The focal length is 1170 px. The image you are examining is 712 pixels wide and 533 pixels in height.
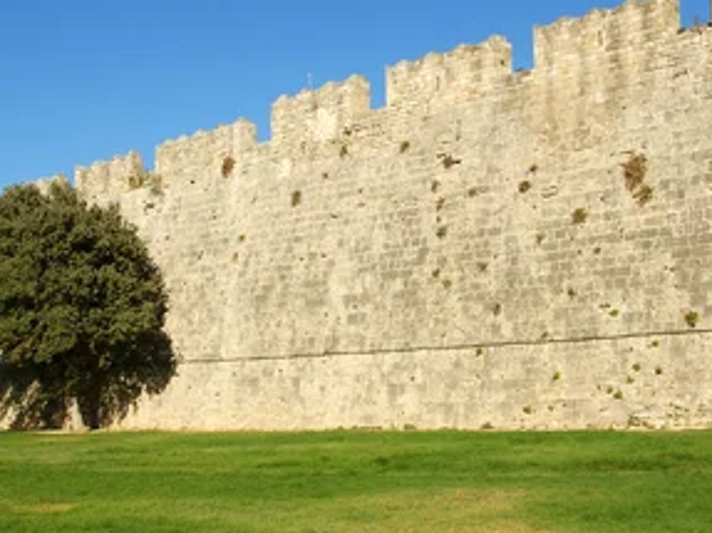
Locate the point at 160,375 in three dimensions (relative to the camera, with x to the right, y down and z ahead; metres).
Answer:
(-5.46, 3.04, 32.20)

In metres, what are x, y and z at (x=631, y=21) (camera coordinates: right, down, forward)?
(5.27, -4.70, 22.71)

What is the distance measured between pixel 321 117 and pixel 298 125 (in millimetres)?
796

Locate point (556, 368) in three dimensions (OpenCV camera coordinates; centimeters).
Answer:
(387, 197, 2265)

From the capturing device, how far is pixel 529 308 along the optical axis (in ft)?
76.6

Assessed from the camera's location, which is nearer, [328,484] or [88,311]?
[328,484]

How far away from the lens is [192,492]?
1477 centimetres

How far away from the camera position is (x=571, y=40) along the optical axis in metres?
23.7

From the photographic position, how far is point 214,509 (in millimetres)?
12904

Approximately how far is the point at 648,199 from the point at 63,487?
11.9 meters

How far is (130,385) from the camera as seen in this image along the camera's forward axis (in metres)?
33.0

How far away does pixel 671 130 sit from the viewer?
21.8m

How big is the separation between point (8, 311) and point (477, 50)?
14887 millimetres

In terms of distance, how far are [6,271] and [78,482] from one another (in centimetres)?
1620

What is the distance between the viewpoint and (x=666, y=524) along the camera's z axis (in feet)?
33.9

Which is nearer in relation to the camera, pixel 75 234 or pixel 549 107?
pixel 549 107

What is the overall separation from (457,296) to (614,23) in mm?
6307

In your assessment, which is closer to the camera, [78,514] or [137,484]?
[78,514]

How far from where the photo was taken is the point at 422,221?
84.9 ft

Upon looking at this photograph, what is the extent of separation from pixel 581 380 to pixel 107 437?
40.3 ft

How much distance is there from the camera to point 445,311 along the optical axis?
81.7 feet

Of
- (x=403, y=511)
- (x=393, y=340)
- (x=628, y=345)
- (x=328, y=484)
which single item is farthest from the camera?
(x=393, y=340)

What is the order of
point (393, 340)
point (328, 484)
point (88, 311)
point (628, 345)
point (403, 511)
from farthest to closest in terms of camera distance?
point (88, 311), point (393, 340), point (628, 345), point (328, 484), point (403, 511)
